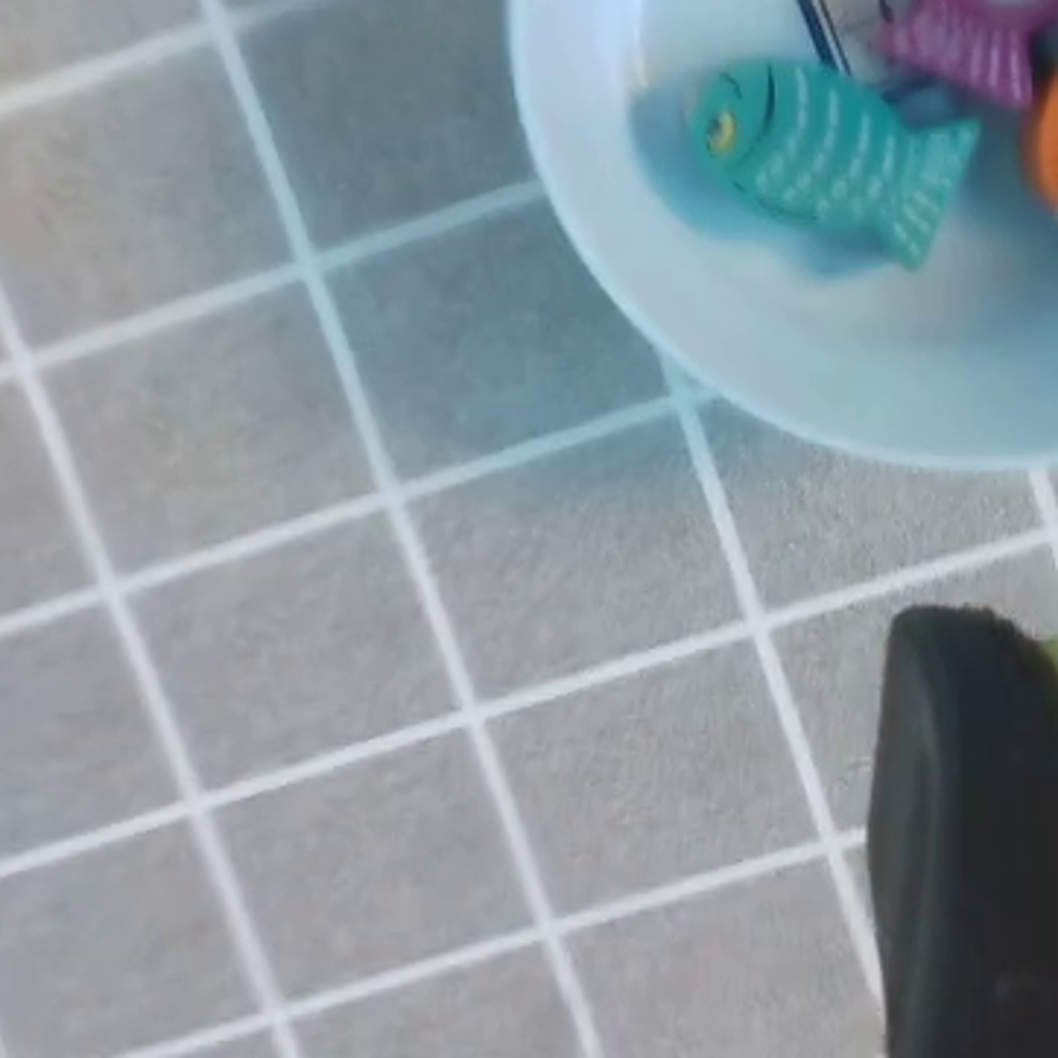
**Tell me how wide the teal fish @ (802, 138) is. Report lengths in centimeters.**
Roughly 2.0 centimeters

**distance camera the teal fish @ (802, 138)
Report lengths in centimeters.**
Roughly 24.3 centimeters

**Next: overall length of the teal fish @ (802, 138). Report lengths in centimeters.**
Roughly 3.7 centimeters

